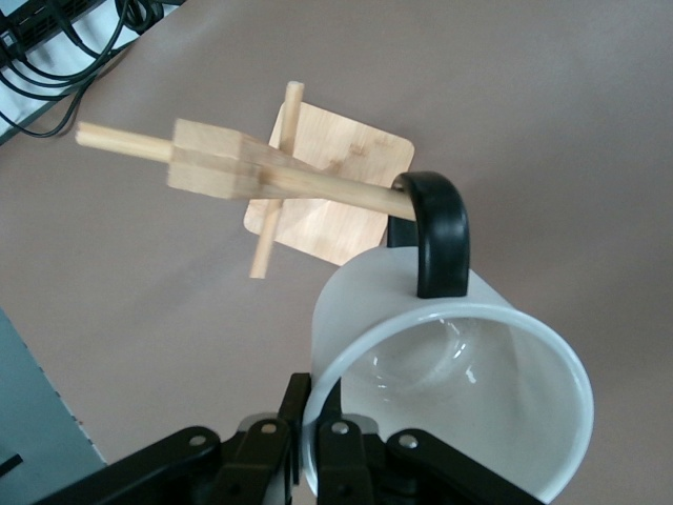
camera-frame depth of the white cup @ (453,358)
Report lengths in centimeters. That's 21.4 cm.
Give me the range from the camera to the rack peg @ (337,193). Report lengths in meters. Approximately 0.169 m.
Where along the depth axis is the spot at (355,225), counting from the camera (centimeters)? 47.9 cm or so.
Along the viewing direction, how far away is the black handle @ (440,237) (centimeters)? Close to 12.5 cm.
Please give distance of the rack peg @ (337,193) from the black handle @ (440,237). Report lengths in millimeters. Just about 58 mm.
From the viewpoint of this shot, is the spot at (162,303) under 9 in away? no
